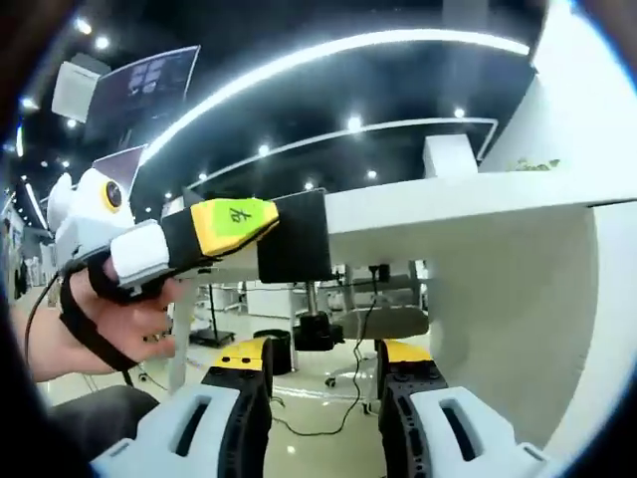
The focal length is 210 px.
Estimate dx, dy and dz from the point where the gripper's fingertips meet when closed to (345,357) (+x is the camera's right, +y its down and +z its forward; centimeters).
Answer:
(11.5, 74.2, 113.0)

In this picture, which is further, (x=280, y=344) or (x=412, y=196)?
(x=280, y=344)

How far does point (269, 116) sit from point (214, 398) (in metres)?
3.283

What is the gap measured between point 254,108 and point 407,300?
2951 mm

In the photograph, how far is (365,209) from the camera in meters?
0.117

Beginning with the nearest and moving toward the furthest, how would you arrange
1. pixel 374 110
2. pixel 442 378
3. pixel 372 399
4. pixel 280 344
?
pixel 442 378, pixel 372 399, pixel 280 344, pixel 374 110

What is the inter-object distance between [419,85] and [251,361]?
3.331m

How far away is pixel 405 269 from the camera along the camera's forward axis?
1.020 metres

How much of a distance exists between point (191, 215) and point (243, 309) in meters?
2.680

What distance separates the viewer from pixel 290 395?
84.0cm

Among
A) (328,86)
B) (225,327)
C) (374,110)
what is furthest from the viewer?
(374,110)

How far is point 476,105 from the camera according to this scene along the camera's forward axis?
7.531ft

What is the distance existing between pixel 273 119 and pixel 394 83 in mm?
1838

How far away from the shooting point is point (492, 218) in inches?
4.08

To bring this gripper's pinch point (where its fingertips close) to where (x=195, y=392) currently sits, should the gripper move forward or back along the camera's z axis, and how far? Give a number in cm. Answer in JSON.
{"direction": "back", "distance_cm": 8.1}

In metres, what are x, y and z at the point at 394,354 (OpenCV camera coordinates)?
(0.030, 0.052, 0.081)

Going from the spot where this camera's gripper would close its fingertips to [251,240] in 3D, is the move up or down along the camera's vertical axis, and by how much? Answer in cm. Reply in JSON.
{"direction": "up", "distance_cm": 5.5}

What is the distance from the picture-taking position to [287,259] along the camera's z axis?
12.6cm

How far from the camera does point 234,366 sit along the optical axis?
0.070 meters

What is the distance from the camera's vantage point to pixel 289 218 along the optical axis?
4.99 inches

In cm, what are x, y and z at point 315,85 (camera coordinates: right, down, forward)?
(-15.9, -200.8, 219.6)

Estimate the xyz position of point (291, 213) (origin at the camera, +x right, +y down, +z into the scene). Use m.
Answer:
(-0.022, -0.016, 0.127)

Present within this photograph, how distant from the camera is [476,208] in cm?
9.6

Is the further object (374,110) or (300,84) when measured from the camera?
(374,110)

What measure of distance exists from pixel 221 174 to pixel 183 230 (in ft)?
14.478

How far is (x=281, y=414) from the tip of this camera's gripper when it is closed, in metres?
0.948

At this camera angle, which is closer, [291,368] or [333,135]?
[291,368]
